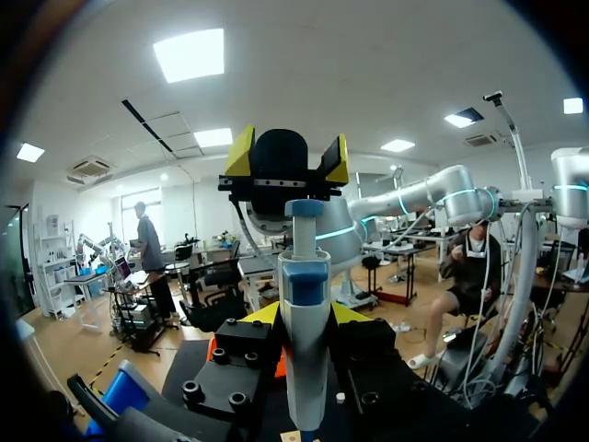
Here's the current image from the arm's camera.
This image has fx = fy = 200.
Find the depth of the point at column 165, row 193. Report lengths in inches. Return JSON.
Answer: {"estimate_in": 170.9}
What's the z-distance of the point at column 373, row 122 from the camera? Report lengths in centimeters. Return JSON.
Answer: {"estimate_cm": 273.9}
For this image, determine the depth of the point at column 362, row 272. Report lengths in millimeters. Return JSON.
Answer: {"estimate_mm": 3857}
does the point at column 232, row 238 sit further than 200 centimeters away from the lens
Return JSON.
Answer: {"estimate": true}
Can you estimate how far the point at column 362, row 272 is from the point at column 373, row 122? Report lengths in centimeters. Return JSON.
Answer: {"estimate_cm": 287.0}
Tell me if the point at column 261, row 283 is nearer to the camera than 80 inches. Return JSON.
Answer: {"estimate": false}
